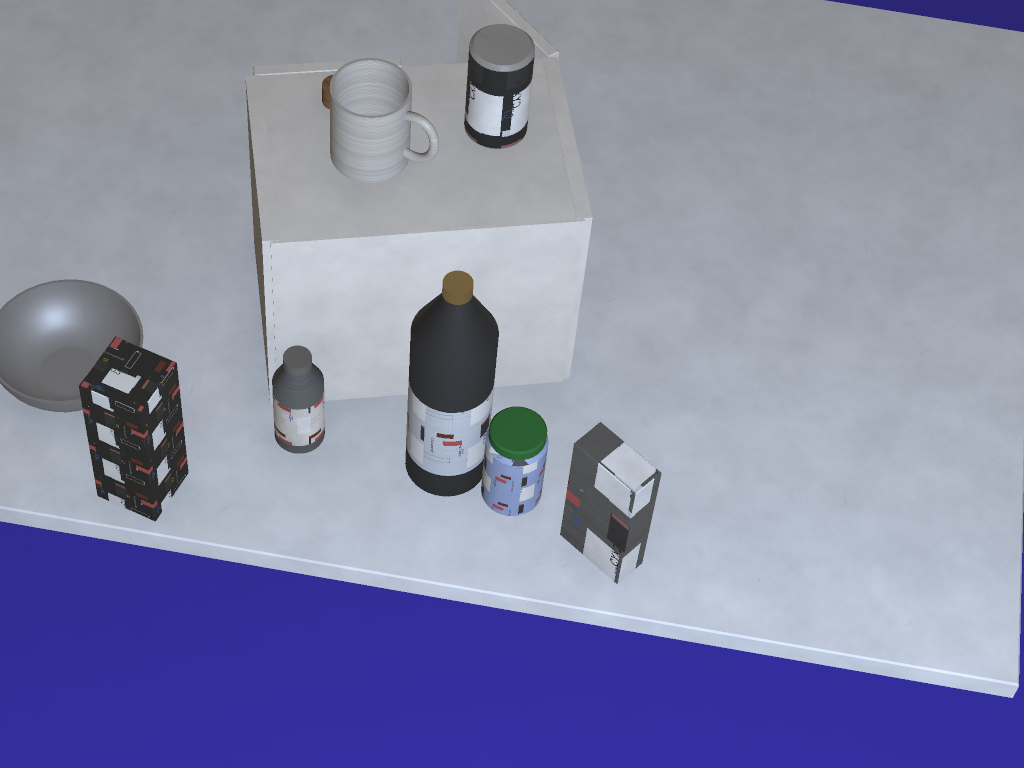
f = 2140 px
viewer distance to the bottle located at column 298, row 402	7.3 feet.
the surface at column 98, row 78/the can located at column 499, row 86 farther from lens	The surface at column 98, row 78.
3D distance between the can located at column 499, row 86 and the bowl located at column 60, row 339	2.0 feet.
